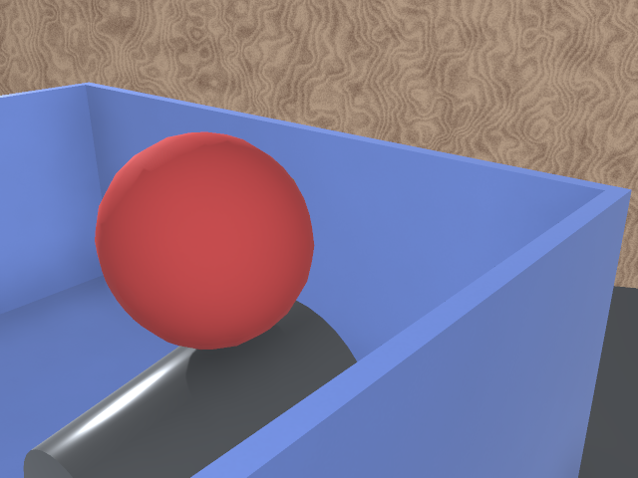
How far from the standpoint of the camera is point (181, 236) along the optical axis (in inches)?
6.63

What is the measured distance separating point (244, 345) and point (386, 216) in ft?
0.27

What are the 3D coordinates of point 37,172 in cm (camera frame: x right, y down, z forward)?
(-15.5, -3.7, 36.5)

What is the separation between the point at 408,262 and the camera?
0.844 ft

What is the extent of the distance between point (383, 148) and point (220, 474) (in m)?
0.18

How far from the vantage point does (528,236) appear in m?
0.22

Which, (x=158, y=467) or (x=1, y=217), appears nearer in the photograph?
(x=158, y=467)

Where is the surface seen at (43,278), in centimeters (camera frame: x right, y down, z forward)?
(-16.0, 2.3, 38.4)

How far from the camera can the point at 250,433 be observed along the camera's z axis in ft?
0.62

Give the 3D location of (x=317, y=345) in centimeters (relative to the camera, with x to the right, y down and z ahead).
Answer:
(0.0, 3.4, 21.2)

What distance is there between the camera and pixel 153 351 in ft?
1.10

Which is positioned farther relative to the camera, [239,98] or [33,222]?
[239,98]

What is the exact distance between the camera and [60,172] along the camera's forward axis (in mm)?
376

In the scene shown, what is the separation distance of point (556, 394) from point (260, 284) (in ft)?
0.30

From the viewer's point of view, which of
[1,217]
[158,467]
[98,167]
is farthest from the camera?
[98,167]

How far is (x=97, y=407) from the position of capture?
192mm

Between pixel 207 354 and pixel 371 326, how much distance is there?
95 millimetres

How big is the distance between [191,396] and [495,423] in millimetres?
84

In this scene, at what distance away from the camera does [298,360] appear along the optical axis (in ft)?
0.68

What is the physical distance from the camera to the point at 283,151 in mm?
285

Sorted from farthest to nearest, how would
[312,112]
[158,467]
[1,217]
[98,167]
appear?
[312,112]
[98,167]
[1,217]
[158,467]

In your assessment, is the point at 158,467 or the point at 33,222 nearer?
the point at 158,467

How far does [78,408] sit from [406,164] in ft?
0.58
